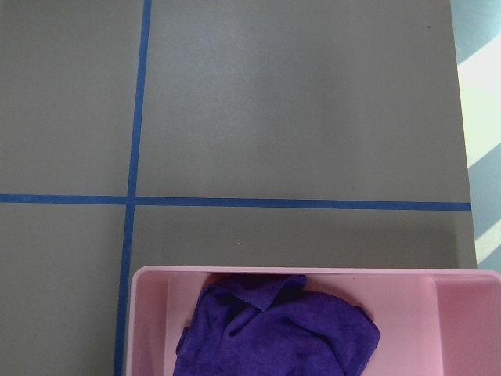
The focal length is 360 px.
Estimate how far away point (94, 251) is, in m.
0.41
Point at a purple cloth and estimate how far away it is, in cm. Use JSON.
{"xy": [256, 325], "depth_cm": 34.6}
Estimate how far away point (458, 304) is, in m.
0.38
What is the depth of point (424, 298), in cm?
40.6
